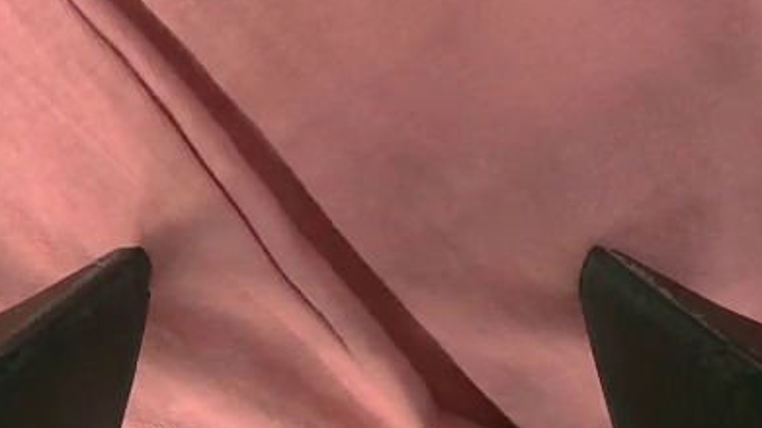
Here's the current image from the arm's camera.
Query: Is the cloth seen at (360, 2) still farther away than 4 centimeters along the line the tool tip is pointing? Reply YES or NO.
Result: NO
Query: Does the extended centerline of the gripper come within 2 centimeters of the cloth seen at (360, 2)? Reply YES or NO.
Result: NO
